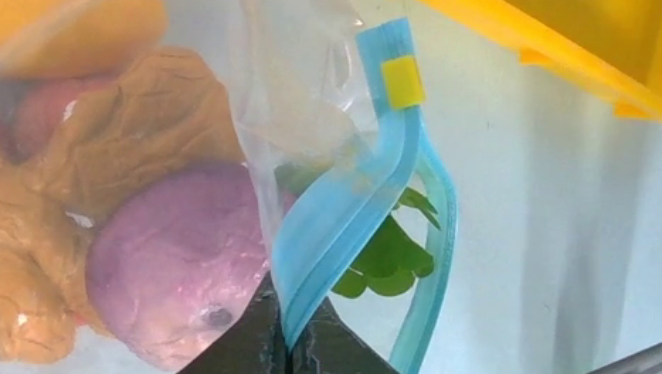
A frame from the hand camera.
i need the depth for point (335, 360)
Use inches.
3.5 inches

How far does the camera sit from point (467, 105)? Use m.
0.419 meters

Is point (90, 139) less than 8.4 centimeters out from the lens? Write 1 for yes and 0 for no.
0

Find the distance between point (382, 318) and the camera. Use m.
0.392 meters

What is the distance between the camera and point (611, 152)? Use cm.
52.2 centimeters

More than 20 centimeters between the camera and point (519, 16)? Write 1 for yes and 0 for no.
1

